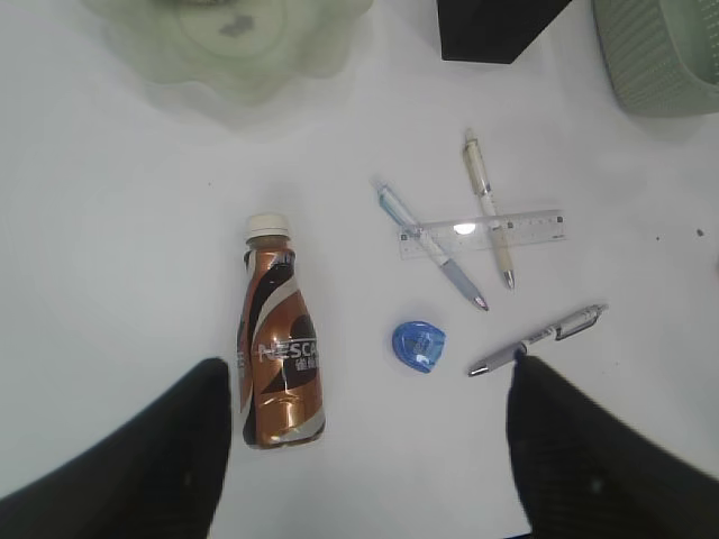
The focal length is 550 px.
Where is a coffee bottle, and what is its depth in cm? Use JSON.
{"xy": [278, 338], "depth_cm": 37.8}
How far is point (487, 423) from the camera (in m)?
0.459
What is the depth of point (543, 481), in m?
0.101
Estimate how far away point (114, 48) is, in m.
0.444
